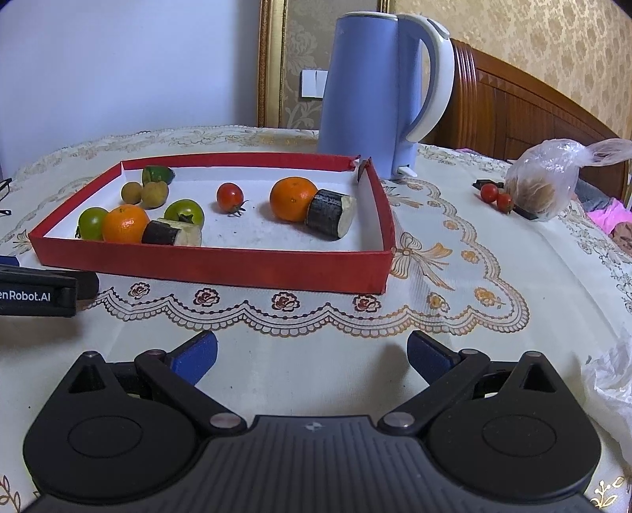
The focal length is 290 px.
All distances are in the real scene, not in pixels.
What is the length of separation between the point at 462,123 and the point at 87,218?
37.61 inches

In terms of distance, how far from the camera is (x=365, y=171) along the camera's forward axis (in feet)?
0.967

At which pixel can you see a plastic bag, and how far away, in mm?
(549, 180), 255 mm

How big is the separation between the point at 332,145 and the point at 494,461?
0.363 m

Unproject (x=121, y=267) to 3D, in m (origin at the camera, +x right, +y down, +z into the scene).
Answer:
(-0.130, 0.004, 0.173)

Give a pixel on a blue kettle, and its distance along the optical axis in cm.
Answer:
[379,87], 28.9 cm

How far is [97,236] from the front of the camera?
0.626ft

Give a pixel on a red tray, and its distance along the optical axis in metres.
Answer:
(213, 266), 0.169 metres

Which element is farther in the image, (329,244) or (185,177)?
(185,177)

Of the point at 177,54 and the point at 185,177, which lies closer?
the point at 185,177

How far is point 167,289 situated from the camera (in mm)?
173

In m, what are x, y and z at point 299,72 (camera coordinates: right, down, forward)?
(-0.033, -0.519, 0.689)

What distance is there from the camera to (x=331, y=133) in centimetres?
34.6

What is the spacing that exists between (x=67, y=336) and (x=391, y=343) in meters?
0.194

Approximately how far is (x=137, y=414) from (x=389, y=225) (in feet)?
0.585

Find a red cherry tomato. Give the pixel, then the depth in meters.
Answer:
(230,196), 0.244 meters

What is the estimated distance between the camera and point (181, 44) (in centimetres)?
62.3

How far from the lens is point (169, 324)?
0.152 metres

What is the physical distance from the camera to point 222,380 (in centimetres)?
12.8

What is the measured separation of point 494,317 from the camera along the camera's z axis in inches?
6.62

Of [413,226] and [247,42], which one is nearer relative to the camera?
[413,226]
